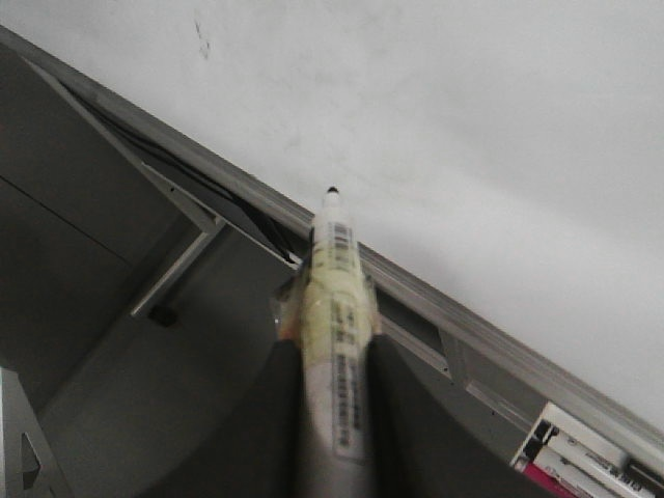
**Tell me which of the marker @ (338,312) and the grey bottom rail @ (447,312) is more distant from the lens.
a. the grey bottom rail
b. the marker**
a.

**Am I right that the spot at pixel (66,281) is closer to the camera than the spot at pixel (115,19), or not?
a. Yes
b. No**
b.

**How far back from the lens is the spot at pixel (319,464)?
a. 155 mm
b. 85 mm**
b.

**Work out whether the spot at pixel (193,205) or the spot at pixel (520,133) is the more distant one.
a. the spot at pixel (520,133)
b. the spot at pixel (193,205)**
b.

